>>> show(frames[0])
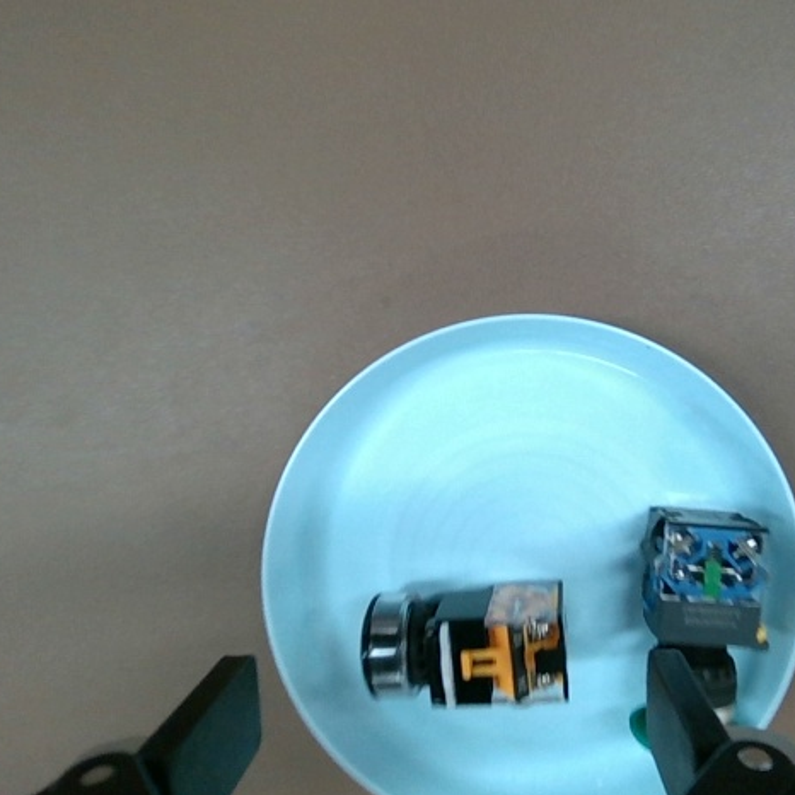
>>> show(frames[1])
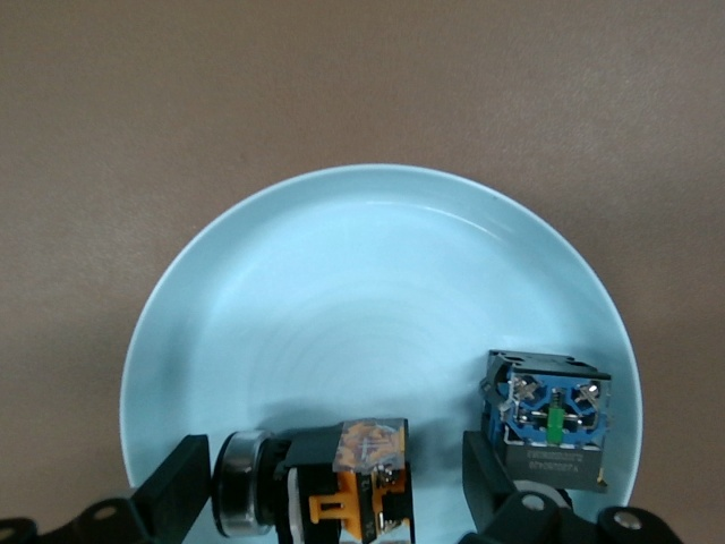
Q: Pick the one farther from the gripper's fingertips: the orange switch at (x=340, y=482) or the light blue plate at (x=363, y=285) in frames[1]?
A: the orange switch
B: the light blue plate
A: B: the light blue plate
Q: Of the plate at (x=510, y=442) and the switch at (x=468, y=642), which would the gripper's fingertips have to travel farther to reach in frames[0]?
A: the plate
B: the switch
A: A: the plate
